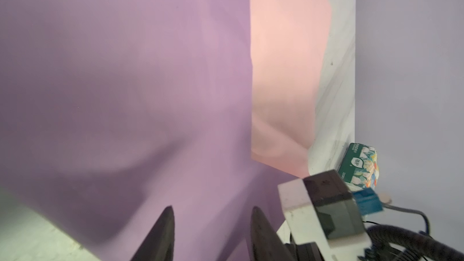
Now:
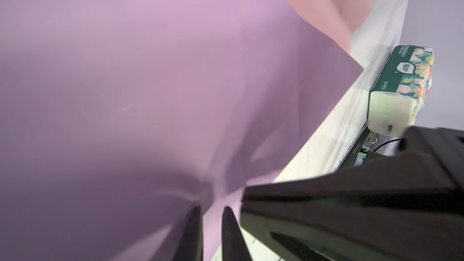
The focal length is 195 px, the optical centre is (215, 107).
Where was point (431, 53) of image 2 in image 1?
[374, 152]
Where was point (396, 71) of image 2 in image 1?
[351, 164]
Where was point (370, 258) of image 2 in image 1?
out of view
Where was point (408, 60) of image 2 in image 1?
[358, 156]
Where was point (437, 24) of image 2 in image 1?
[379, 126]
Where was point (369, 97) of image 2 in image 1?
hidden
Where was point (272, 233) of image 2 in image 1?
out of view
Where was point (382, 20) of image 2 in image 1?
[333, 130]
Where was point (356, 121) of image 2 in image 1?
hidden
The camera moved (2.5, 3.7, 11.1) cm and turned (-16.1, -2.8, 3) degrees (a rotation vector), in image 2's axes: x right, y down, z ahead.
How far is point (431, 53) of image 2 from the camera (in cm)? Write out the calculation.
In image 1: (374, 152)
Lens distortion: small
Without the rotation = (374, 152) rotated by (16.1, 2.8, -3) degrees = (388, 88)
Disparity in x = 388 - 431 = -43 px
Pixels from centre = 388 - 215 = 173 px
Depth = (focal length · move right - pixels from centre · move ahead) / disparity = (195 · 2.5 - 173 · 11.1) / (-43) = (487.5 - 1920.3) / (-43) = -1432.8 / (-43) = 33.3 cm
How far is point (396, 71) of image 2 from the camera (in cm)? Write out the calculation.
In image 1: (351, 164)
Lens distortion: small
Without the rotation = (351, 164) rotated by (16.1, 2.8, -3) degrees = (362, 101)
Disparity in x = 362 - 396 = -34 px
Pixels from centre = 362 - 215 = 147 px
Depth = (focal length · move right - pixels from centre · move ahead) / disparity = (195 · 2.5 - 147 · 11.1) / (-34) = (487.5 - 1631.7) / (-34) = -1144.2 / (-34) = 33.7 cm
